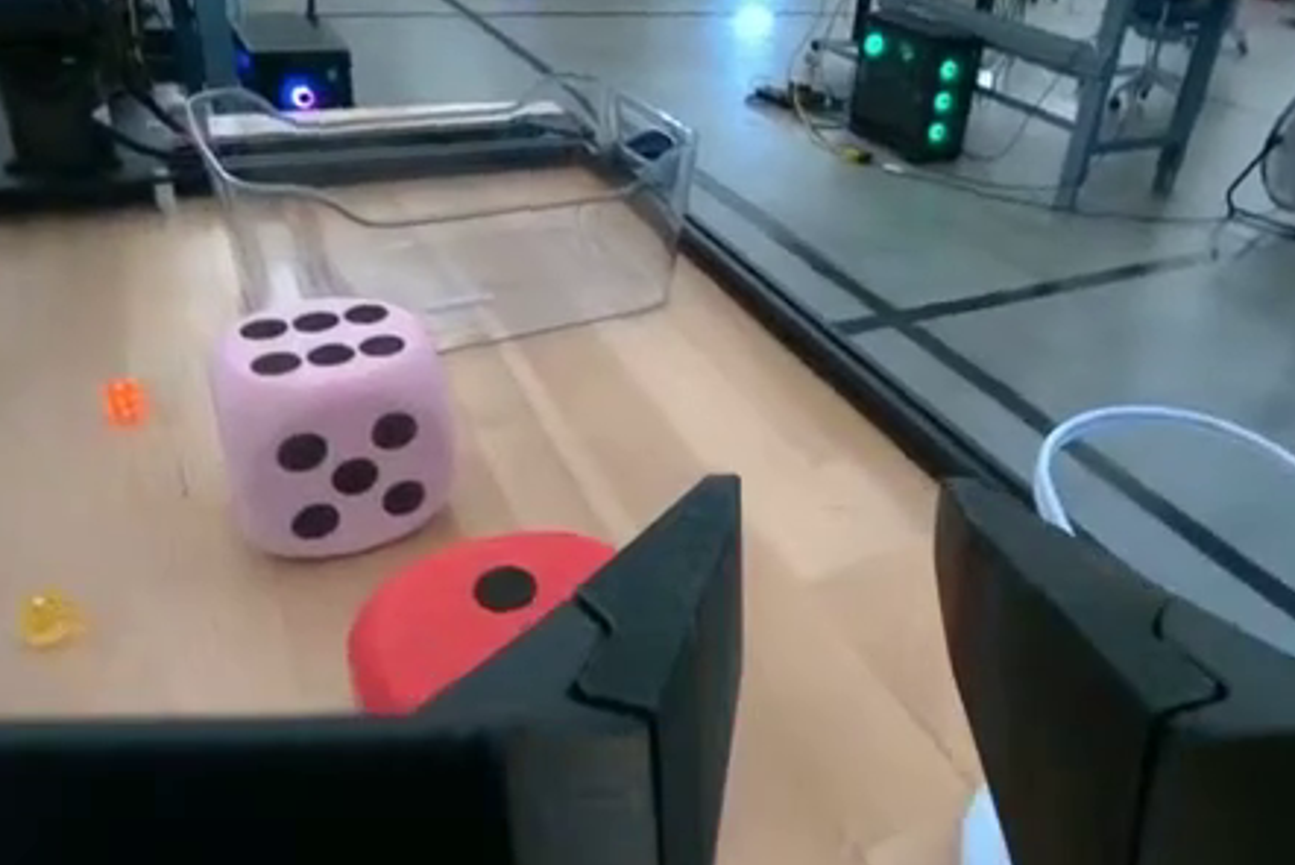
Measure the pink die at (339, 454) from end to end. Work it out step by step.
Actual size: about 10.3 cm
Endpoints: (314, 301), (356, 552)
Apparent size = sqrt((356 - 314)^2 + (552 - 301)^2) = 254 px
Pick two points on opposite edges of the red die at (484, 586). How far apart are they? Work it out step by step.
Actual size: about 7.2 cm
Endpoints: (353, 678), (565, 530)
Apparent size = sqrt((565 - 353)^2 + (678 - 530)^2) = 259 px
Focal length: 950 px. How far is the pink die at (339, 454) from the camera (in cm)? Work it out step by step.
Depth = focal length * actual size / apparent size = 950 * 10.3 / 254 = 38.5 cm
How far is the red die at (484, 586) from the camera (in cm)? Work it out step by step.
Depth = focal length * actual size / apparent size = 950 * 7.2 / 259 = 26.4 cm
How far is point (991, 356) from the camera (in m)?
2.40
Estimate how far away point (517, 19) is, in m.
4.47
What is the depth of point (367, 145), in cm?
75.7
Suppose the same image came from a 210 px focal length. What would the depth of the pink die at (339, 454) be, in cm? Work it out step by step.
Depth = focal length * actual size / apparent size = 210 * 10.3 / 254 = 8.5 cm
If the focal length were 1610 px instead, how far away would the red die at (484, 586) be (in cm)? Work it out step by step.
Depth = focal length * actual size / apparent size = 1610 * 7.2 / 259 = 44.8 cm
